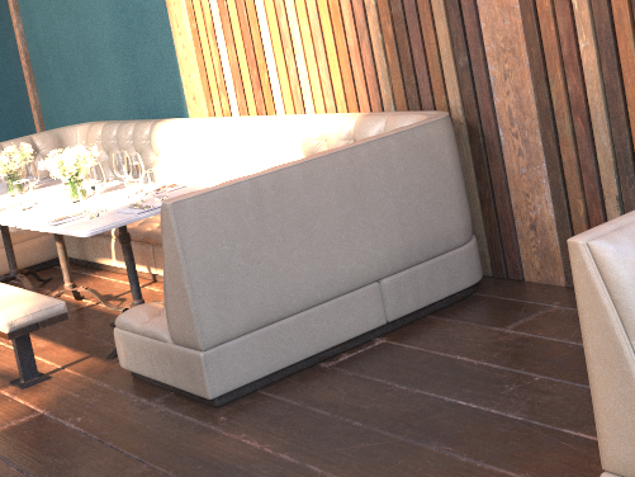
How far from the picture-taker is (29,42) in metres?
9.23

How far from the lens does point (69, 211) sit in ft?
18.7

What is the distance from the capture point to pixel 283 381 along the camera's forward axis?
4.71 metres

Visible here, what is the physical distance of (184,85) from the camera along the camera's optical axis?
24.2ft

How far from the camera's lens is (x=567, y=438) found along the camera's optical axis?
375cm

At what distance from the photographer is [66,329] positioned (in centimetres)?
608

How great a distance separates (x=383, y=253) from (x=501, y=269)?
815mm

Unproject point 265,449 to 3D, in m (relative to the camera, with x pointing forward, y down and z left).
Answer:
(4.08, 0.74, 0.19)

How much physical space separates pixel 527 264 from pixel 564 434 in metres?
1.72

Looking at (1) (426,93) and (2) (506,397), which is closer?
(2) (506,397)

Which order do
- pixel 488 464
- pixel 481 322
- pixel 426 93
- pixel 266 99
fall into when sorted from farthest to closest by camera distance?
pixel 266 99 > pixel 426 93 > pixel 481 322 > pixel 488 464

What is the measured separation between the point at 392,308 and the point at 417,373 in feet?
1.82

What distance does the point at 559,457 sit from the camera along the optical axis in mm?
3630

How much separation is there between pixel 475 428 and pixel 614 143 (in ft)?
5.04

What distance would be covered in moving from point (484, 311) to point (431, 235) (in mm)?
407

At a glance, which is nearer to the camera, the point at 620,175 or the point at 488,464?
the point at 488,464

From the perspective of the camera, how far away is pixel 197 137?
6974 mm

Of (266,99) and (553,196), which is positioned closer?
(553,196)

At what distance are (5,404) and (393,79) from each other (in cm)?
247

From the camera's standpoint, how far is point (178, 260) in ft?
14.4

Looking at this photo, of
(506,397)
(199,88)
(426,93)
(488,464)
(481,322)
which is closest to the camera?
(488,464)

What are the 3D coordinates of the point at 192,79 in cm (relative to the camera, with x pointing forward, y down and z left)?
(727, -104, 82)

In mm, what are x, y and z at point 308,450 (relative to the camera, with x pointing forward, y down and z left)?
(3995, 732, 35)
